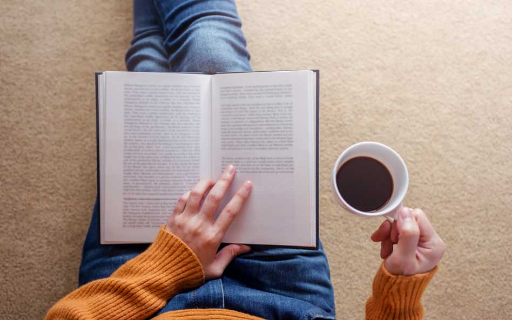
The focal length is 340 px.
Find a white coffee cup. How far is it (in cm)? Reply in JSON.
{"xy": [391, 166], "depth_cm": 38.1}
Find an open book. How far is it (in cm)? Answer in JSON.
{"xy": [203, 146], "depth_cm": 43.7}
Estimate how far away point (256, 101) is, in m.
0.429
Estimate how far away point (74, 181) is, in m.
0.606
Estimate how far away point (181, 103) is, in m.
0.433
